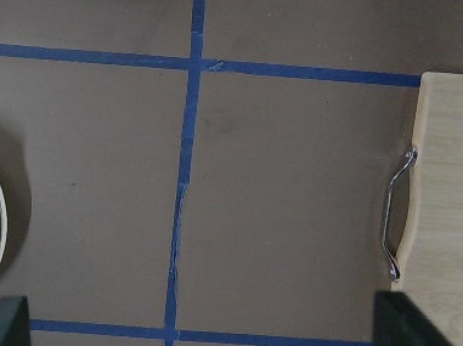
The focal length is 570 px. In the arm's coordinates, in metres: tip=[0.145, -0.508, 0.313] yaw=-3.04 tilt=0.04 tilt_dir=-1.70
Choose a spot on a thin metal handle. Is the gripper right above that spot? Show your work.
Thin metal handle: pixel (411, 157)
Spot straight below the gripper: (167, 145)
Error right in the picture ≈ 0.201 m
Error up in the picture ≈ -0.012 m
Picture right, in the arm's axes = (cos(yaw), sin(yaw)) = (cos(-3.04), sin(-3.04)) = (-0.995, -0.101)
Picture up, in the arm's axes = (-sin(yaw), cos(yaw)) = (0.101, -0.995)
Move = error right · picture right + error up · picture up = 0.201 · (-0.995, -0.101) + (-0.012) · (0.101, -0.995) = (-0.201, -0.008) m
Goal = tip + move = (0.145, -0.508) + (-0.201, -0.008) = (-0.056, -0.516) m
Length of the move = √((-0.201)² + (-0.008)²) = 0.201 m
Lined up (within 0.02 m)? 0.201 ≥ 0.02, so no
